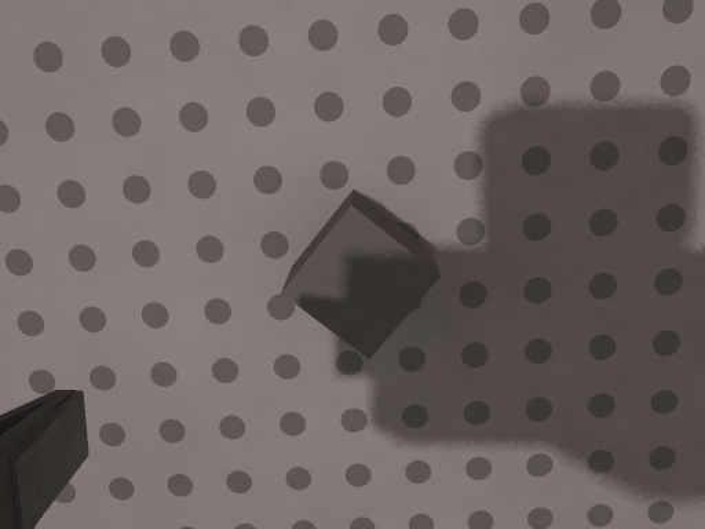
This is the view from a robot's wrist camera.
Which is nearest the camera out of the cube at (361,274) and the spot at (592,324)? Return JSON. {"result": "cube at (361,274)"}
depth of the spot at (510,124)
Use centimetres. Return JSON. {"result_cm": 22.0}
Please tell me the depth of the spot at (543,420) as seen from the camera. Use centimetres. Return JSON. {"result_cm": 24.4}
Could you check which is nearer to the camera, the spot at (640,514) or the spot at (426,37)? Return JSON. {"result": "spot at (426,37)"}
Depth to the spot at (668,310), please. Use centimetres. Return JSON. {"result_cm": 23.4}
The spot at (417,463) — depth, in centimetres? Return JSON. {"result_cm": 24.9}
